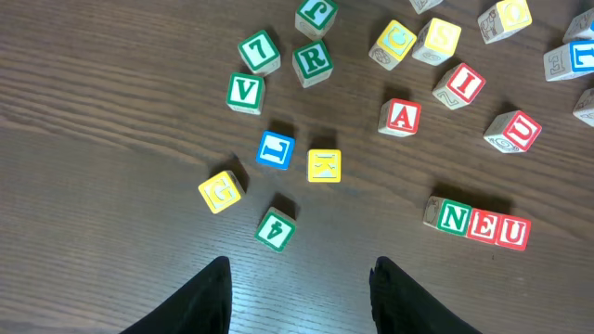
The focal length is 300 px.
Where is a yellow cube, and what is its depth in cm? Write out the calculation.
Pixel: (325, 159)
Edges: (308, 166), (341, 166)
Apparent size = 341 - 308 = 33 px
Actual size ≈ 3.0 cm
Distance from the camera = focal length * actual size / apparent size = 300 * 3.0 / 33 = 27.3 cm
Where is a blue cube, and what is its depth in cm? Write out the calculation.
Pixel: (277, 145)
Edges: (271, 166), (280, 134)
Apparent size = sqrt((280 - 271)^2 + (166 - 134)^2) = 33 px
Actual size ≈ 3.1 cm
Distance from the camera = focal length * actual size / apparent size = 300 * 3.1 / 33 = 28.2 cm
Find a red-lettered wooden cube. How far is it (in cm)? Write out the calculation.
Pixel: (514, 130)
Edges: (495, 119), (530, 145)
Apparent size = sqrt((530 - 495)^2 + (145 - 119)^2) = 44 px
Actual size ≈ 4.1 cm
Distance from the camera = focal length * actual size / apparent size = 300 * 4.1 / 44 = 28.0 cm
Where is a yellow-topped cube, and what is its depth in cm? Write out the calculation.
Pixel: (394, 43)
Edges: (380, 36), (405, 55)
Apparent size = sqrt((405 - 380)^2 + (55 - 36)^2) = 31 px
Actual size ≈ 2.9 cm
Distance from the camera = focal length * actual size / apparent size = 300 * 2.9 / 31 = 28.1 cm
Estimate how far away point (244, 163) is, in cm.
30.6
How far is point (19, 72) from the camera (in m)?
0.298
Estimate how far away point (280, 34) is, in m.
0.308
